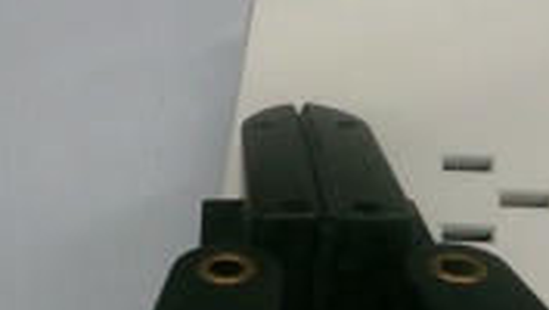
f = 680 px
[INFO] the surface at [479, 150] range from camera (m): 0.12
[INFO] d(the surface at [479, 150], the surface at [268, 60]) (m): 0.05
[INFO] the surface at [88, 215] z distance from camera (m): 0.15
